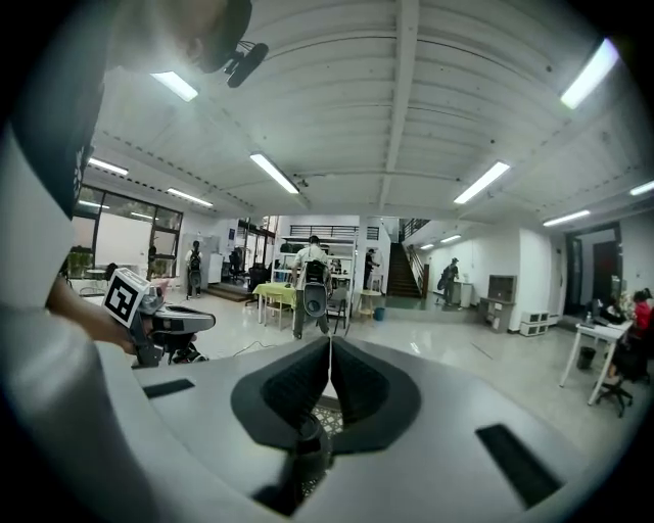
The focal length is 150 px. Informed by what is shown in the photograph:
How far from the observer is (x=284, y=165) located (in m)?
2.35

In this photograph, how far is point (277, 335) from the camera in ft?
7.67

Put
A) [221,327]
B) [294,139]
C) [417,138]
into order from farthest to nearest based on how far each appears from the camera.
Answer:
1. [221,327]
2. [294,139]
3. [417,138]

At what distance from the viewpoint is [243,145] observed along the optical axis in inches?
62.74

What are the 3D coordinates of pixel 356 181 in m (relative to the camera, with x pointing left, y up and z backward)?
(-0.475, 1.564, -2.719)

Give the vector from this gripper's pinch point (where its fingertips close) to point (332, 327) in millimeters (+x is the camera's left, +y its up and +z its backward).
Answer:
(-36, -1189, -2768)

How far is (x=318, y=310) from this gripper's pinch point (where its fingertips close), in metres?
2.04

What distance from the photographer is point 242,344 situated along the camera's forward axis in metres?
1.89

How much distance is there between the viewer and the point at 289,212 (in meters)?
4.16

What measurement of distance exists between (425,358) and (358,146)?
10.203 ft

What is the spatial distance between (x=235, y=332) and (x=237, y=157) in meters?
2.89

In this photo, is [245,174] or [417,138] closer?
[417,138]

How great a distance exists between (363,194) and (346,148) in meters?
1.46

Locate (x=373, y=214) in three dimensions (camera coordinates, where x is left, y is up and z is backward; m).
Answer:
(-1.040, 1.217, -3.632)

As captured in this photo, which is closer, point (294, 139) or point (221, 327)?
point (294, 139)

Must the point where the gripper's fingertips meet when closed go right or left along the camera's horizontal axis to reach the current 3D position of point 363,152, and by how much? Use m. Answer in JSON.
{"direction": "right", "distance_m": 0.470}

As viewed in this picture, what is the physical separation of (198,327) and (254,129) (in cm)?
235.3

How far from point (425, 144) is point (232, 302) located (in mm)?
5128

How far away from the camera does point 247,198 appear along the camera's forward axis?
372.8cm

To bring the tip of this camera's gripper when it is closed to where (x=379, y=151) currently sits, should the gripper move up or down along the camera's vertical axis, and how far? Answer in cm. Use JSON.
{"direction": "up", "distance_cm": 163.2}

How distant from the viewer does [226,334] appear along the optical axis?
2.06 meters

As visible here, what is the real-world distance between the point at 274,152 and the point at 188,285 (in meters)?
4.13

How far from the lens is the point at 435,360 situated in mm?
1713

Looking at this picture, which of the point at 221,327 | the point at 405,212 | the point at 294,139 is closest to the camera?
the point at 294,139

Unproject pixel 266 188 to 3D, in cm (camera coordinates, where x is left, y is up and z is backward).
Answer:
(148.8, 172.3, -319.3)

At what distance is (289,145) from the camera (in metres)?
1.85

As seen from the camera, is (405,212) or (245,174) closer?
(245,174)
